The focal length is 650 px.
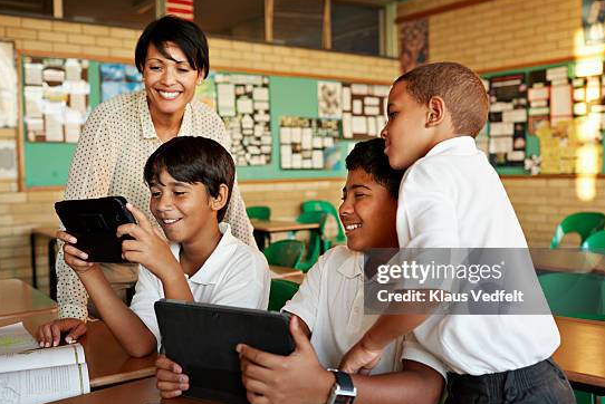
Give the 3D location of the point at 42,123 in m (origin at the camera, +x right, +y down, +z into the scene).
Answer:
(-2.25, -0.68, 5.62)

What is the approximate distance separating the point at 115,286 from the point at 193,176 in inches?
32.2

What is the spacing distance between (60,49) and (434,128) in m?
5.15

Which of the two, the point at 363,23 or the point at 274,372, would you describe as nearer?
the point at 274,372

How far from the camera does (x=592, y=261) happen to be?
3.45 m

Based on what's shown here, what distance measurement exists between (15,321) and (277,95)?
17.0 ft

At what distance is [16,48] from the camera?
216 inches

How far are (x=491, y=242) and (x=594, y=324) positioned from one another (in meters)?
1.02

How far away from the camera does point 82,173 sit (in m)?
2.07

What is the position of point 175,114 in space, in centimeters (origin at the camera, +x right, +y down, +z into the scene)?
(-42, -29, 216)

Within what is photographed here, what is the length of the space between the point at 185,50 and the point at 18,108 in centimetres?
409

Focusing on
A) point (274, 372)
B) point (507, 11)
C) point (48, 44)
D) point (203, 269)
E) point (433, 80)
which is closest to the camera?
point (274, 372)

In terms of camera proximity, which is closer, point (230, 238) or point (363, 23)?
point (230, 238)

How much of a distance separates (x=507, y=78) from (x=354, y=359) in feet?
20.3

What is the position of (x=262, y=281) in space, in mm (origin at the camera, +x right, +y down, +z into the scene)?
(-109, 219, 1783)

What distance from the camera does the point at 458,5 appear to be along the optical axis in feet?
23.8

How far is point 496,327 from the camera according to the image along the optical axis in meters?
1.18

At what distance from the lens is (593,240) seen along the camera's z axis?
3.88 meters

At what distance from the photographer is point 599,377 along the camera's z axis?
1500 mm

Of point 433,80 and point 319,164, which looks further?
point 319,164

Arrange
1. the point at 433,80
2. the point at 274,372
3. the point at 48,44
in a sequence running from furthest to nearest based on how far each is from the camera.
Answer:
the point at 48,44 > the point at 433,80 > the point at 274,372

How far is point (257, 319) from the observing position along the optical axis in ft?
3.58

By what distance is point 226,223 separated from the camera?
6.64 ft
